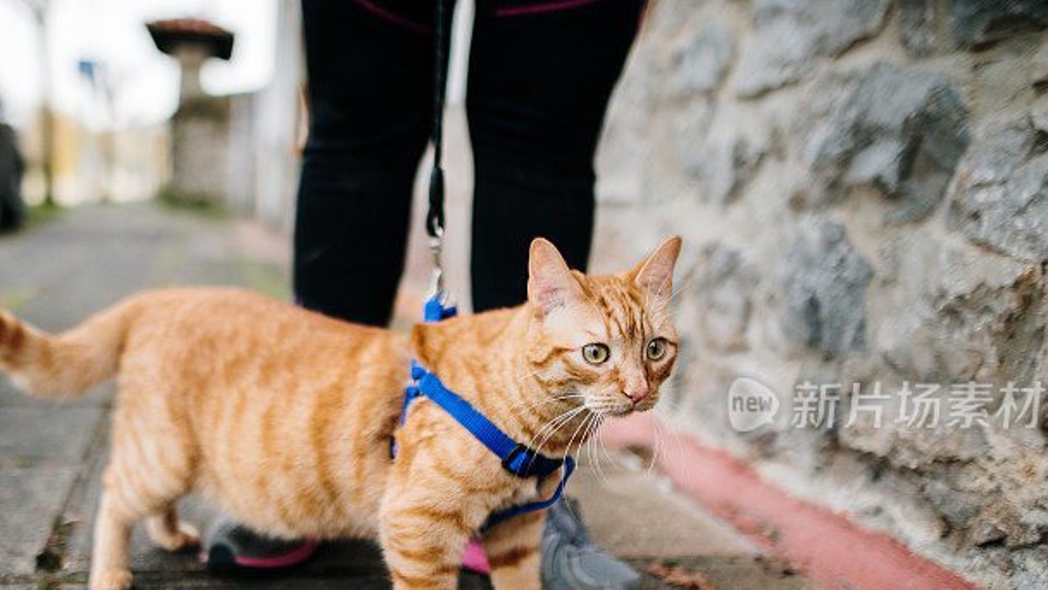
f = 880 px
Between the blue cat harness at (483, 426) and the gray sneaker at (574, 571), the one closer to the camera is the blue cat harness.
